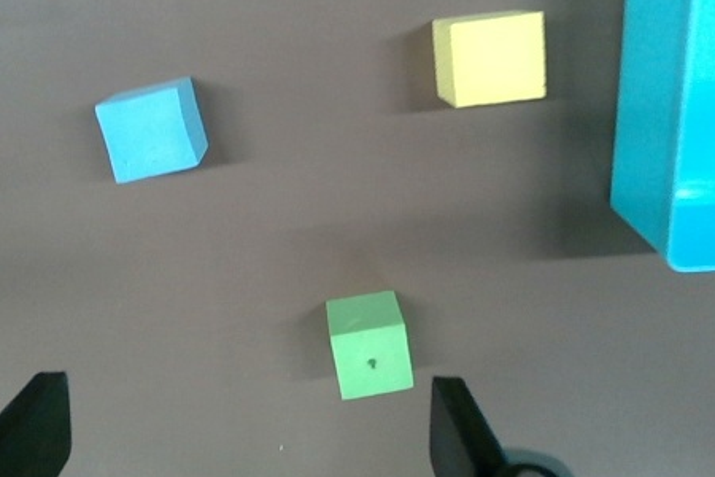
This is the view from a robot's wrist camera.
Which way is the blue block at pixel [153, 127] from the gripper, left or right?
Looks like left.
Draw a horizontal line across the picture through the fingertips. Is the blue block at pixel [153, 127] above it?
Yes.
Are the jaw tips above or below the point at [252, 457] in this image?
In the image, the jaw tips are above the point at [252, 457].
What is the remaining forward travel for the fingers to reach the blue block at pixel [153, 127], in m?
Something like 0.288 m.
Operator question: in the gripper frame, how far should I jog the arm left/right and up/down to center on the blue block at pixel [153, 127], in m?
It's 0.089 m to the left and 0.054 m up in the gripper's frame.
